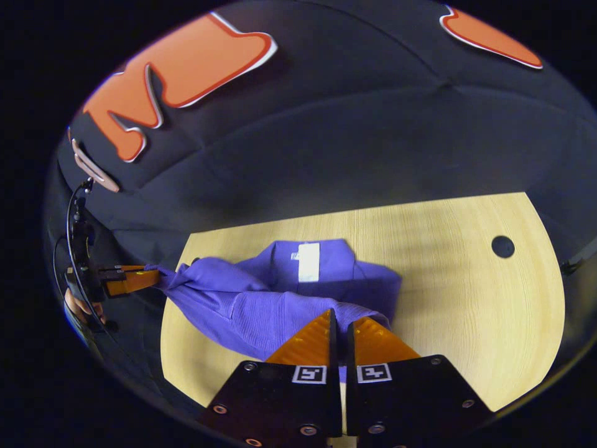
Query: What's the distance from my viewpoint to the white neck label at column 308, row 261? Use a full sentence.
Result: The white neck label at column 308, row 261 sits 40.7 centimeters from the camera.
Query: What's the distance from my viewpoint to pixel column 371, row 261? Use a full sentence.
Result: Pixel column 371, row 261 sits 35.4 centimeters from the camera.
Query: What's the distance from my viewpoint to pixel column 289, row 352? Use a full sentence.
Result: Pixel column 289, row 352 sits 8.3 centimeters from the camera.
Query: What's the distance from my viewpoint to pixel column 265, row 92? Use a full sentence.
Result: Pixel column 265, row 92 sits 16.9 centimeters from the camera.
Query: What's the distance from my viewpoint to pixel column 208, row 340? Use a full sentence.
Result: Pixel column 208, row 340 sits 38.4 centimeters from the camera.
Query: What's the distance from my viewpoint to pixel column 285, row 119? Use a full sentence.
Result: Pixel column 285, row 119 sits 20.9 centimeters from the camera.
